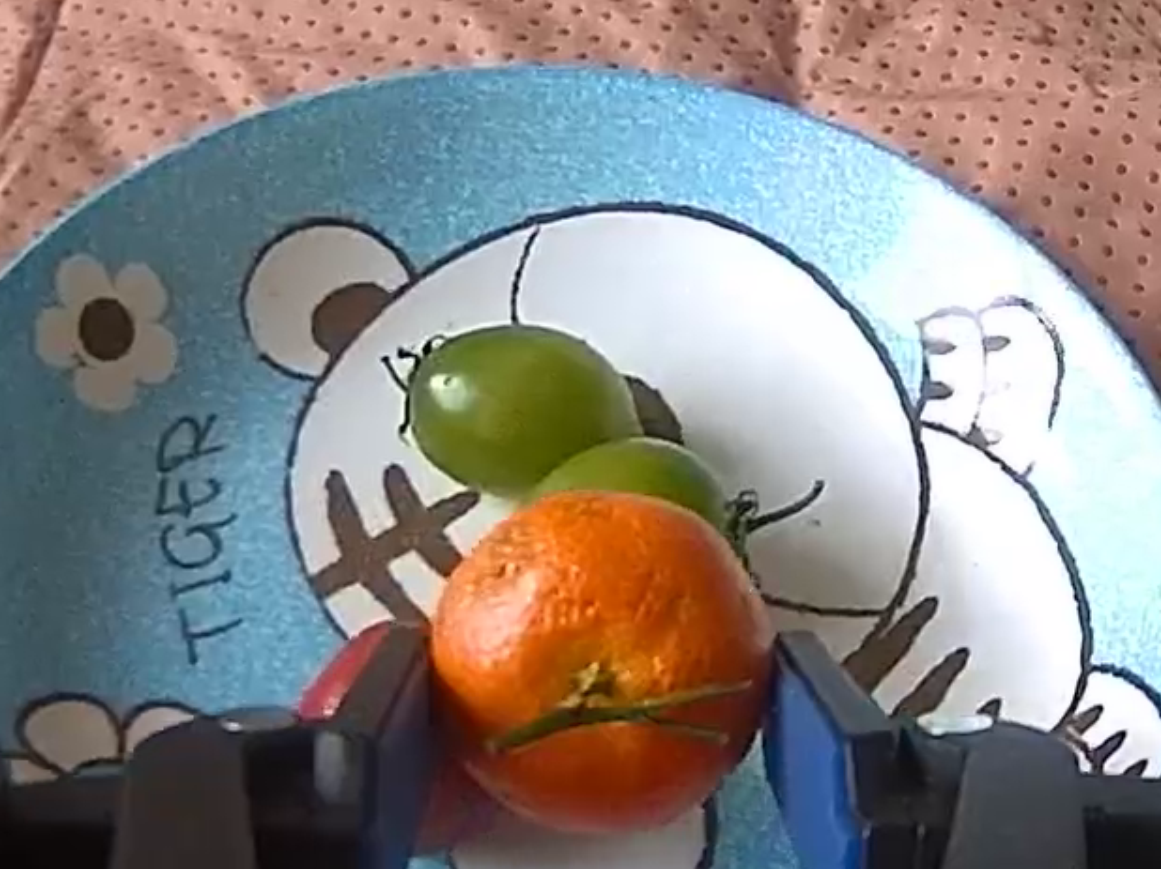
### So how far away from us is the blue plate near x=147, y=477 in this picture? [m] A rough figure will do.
Approximately 0.23 meters.

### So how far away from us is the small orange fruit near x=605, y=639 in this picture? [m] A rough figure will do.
Approximately 0.13 meters.

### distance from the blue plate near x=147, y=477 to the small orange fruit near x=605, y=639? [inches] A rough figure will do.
They're about 5 inches apart.

